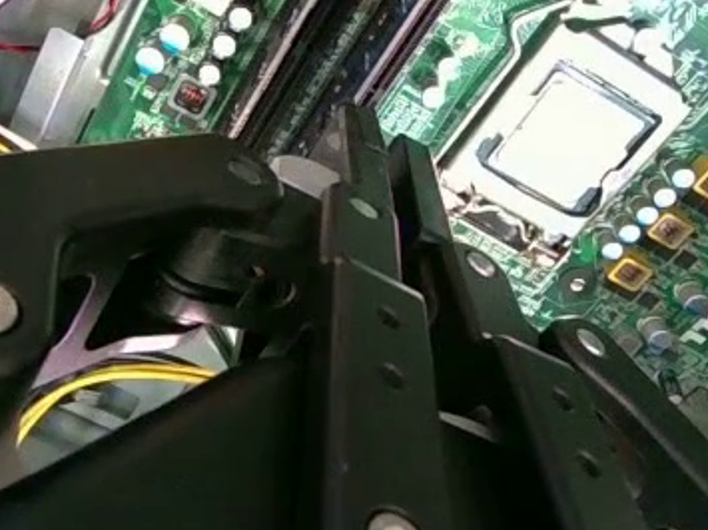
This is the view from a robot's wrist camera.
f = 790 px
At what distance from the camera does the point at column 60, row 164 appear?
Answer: 3.8 inches.
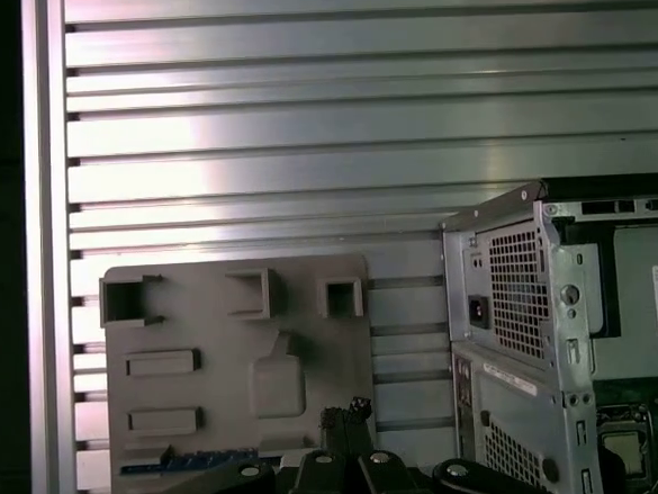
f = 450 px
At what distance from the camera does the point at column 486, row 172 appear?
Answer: 15.4 inches.
